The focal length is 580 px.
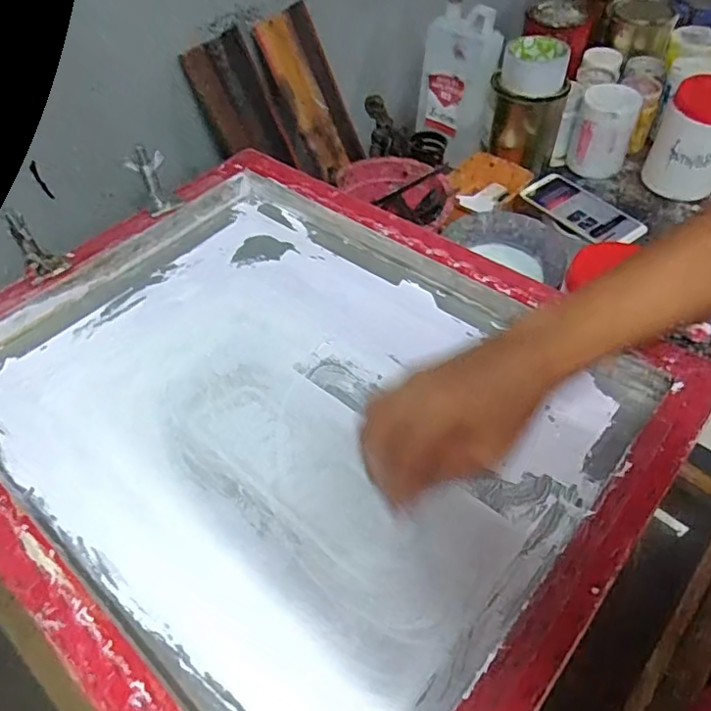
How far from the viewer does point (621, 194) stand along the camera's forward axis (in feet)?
2.877

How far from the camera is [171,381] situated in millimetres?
459

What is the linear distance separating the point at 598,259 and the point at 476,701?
42.8 centimetres

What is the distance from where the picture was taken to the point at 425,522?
0.371 m

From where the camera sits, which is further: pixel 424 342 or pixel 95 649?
pixel 424 342

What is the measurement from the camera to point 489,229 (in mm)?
764

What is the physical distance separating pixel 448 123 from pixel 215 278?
51.9 cm

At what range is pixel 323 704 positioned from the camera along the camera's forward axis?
31.3cm

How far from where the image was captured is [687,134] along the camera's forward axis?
788 millimetres

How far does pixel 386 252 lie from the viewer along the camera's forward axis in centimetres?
53.2

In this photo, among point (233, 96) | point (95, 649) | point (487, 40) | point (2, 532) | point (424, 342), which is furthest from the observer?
point (487, 40)

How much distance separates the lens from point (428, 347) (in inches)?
18.47

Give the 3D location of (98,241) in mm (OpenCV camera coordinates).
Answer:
(-238, -106, 538)

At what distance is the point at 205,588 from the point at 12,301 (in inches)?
11.89

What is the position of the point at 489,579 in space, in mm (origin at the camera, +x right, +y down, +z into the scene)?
(80, 134, 349)

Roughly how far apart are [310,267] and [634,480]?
12.81 inches

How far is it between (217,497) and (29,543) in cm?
11.3

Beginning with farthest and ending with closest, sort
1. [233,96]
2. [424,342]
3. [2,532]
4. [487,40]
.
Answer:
[487,40] → [233,96] → [424,342] → [2,532]

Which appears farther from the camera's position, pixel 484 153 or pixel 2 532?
pixel 484 153

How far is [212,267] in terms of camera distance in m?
0.548

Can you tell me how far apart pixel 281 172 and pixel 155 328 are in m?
0.209

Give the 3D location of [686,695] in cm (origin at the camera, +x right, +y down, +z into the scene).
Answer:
(19.9, 20.5, 35.0)

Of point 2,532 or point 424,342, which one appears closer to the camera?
point 2,532
